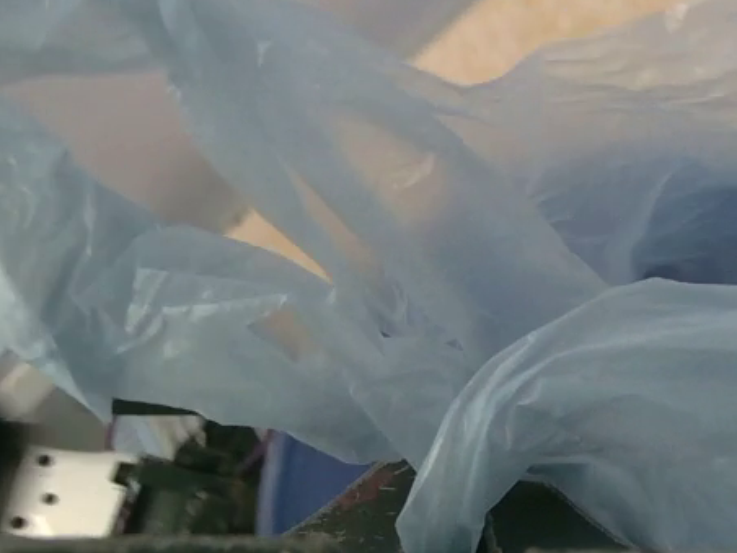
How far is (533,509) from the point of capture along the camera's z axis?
3.17 inches

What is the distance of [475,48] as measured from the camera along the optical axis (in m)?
0.642

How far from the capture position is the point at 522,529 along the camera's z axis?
7.4cm

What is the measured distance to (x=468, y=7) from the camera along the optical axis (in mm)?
664

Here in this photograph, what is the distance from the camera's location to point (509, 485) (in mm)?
90

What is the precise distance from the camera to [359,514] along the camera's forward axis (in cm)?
8.2

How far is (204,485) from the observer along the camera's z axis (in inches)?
17.77

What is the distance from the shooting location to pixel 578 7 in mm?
607

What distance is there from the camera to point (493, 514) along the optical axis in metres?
0.081
